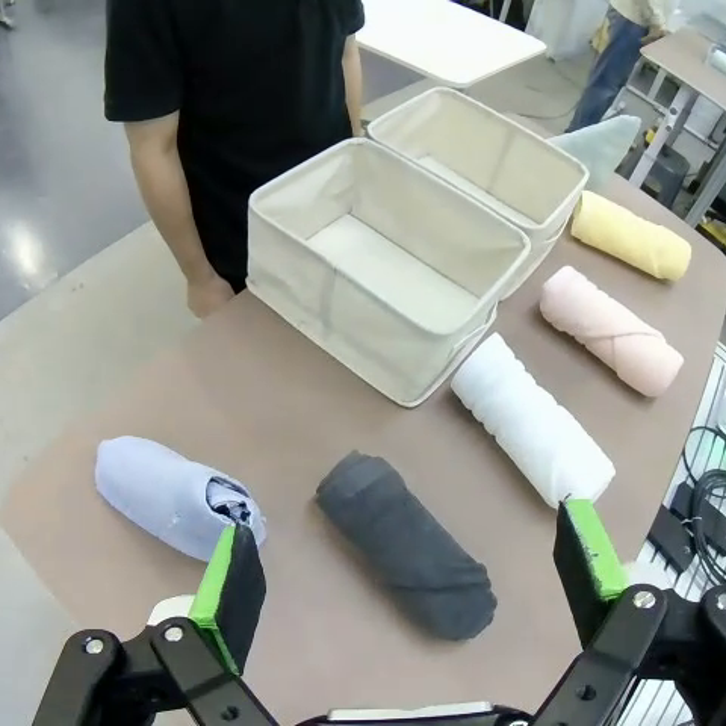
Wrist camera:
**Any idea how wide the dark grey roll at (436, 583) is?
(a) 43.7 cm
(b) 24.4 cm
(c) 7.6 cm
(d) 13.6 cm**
(c) 7.6 cm

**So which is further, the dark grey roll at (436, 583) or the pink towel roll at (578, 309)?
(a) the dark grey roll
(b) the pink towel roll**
(b) the pink towel roll

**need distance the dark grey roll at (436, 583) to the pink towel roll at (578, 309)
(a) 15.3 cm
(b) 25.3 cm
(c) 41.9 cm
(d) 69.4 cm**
(c) 41.9 cm

